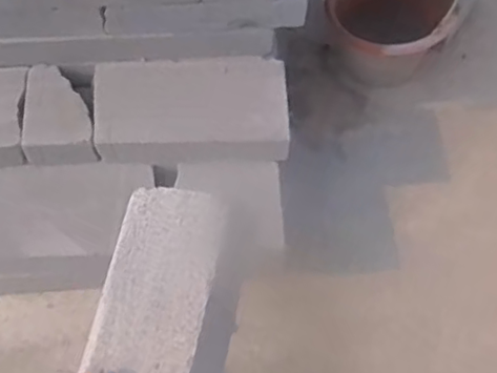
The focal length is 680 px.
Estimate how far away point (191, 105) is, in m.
1.328
